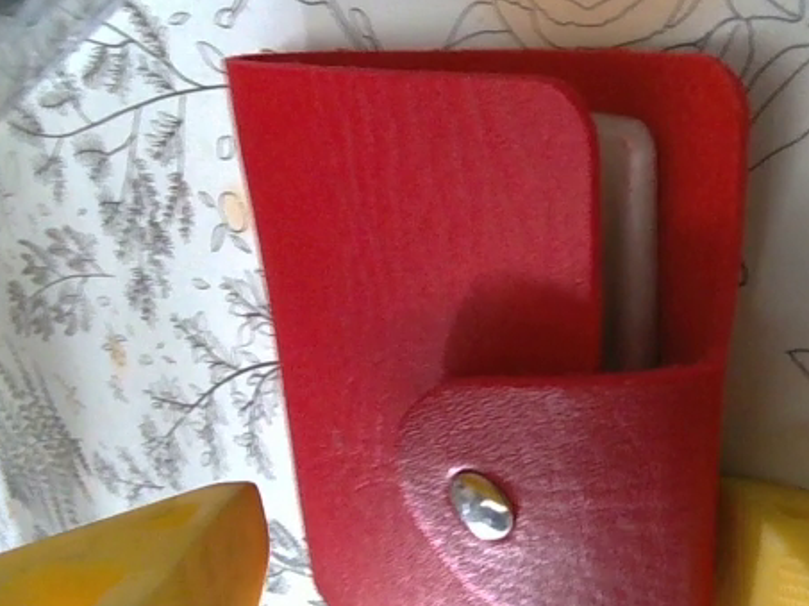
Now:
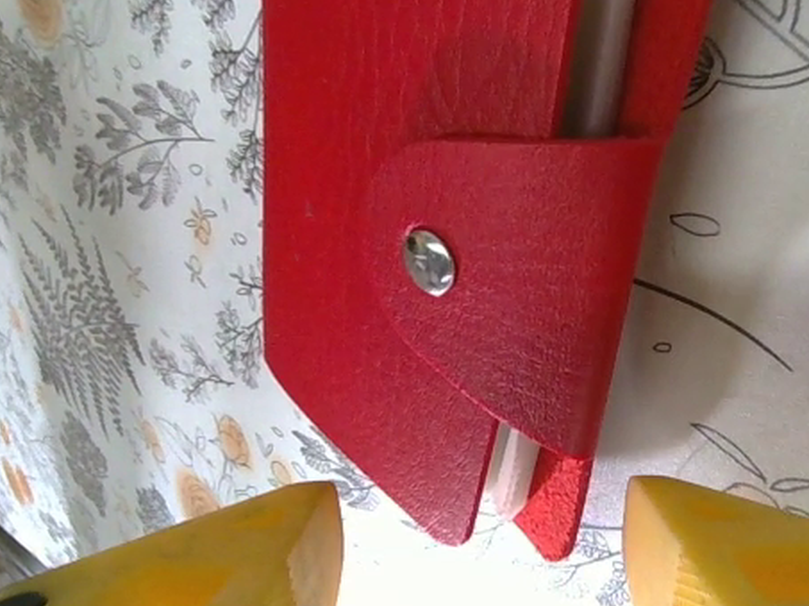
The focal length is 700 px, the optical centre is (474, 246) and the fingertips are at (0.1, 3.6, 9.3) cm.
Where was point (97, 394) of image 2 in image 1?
[57, 505]
